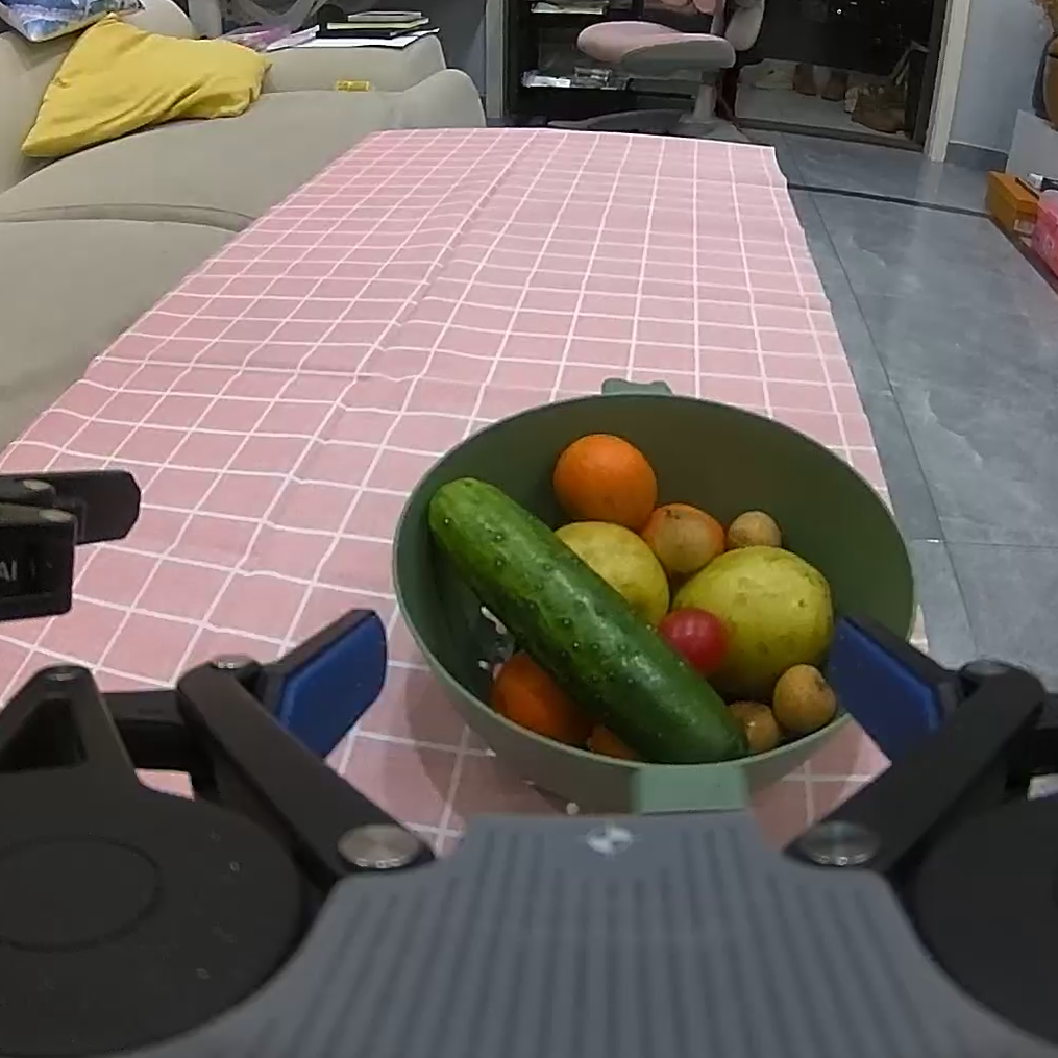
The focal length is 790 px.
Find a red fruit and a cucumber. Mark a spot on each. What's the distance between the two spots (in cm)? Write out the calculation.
Red fruit: at (693, 635), depth ~ 27.6 cm
Cucumber: at (612, 663), depth ~ 24.5 cm
Offset across the image ~ 3.0 cm
Depth offset = 27.6 - 24.5 = 3.1 cm
Distance = sqrt(offset across the image**2 + depth offset**2) = sqrt(3.0**2 + 3.1**2) = 4.3 cm
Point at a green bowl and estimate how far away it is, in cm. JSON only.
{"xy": [728, 461], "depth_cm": 36.4}
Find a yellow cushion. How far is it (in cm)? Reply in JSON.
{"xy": [126, 79], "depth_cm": 112.2}
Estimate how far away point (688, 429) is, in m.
0.367
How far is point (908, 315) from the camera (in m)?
1.593
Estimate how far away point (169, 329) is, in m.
0.571
